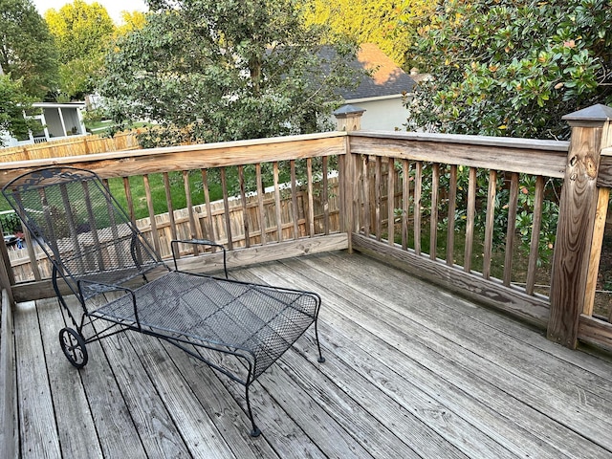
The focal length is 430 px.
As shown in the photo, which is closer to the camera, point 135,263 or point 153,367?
point 153,367

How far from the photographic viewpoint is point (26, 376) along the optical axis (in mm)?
2158

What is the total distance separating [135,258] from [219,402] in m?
1.22

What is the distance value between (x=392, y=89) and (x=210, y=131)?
8474 mm

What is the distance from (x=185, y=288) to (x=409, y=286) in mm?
1481

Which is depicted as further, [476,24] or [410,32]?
[410,32]

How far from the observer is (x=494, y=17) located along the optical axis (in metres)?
3.20

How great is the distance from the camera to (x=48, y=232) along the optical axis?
2.46 meters

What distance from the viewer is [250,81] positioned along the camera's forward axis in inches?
318

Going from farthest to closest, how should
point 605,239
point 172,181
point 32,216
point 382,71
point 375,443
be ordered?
point 382,71 → point 172,181 → point 605,239 → point 32,216 → point 375,443

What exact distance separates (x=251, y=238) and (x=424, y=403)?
5864 mm

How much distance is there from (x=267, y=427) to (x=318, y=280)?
4.72 feet

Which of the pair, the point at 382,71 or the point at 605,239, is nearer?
the point at 605,239

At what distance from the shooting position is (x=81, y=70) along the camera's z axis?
34.8 m

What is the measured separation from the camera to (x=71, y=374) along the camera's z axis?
2.15m

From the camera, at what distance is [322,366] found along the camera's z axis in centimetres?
211

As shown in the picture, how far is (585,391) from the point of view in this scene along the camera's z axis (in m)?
1.85

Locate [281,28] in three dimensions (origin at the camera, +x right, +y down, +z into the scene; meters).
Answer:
(-0.45, -3.67, 7.79)

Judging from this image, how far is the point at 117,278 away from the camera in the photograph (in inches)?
105

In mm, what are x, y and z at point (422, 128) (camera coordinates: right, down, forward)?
(1256, -1091, 4617)

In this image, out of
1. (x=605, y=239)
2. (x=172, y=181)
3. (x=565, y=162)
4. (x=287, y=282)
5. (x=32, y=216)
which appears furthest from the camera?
(x=172, y=181)

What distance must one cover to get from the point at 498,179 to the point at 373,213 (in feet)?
7.95

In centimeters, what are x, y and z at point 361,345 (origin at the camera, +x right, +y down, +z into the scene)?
(30, 62, 228)
